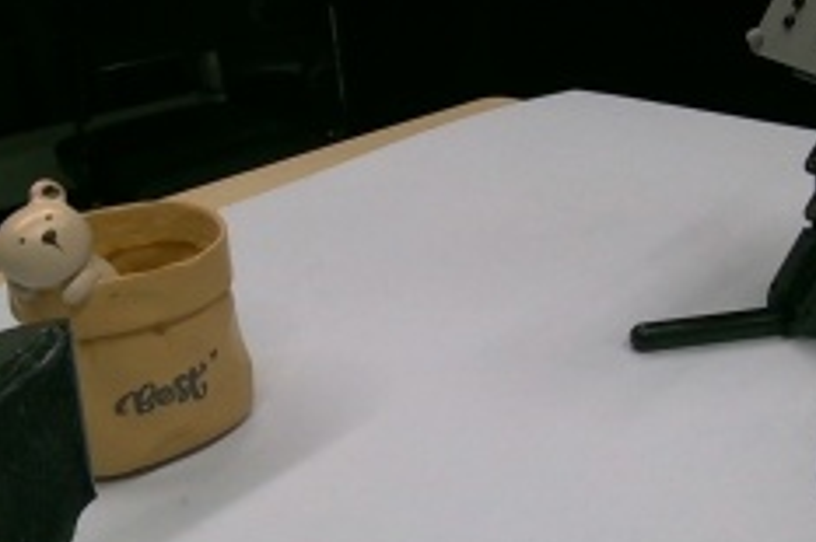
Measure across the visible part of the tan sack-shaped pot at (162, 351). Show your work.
Physical size ≈ 9.8 cm
Opposite edges: (92, 215), (206, 444)
Apparent size = √((206 − 92)² + (444 − 215)²) = 256 px
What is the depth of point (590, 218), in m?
0.456
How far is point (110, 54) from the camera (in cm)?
111.6
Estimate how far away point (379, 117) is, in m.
1.724
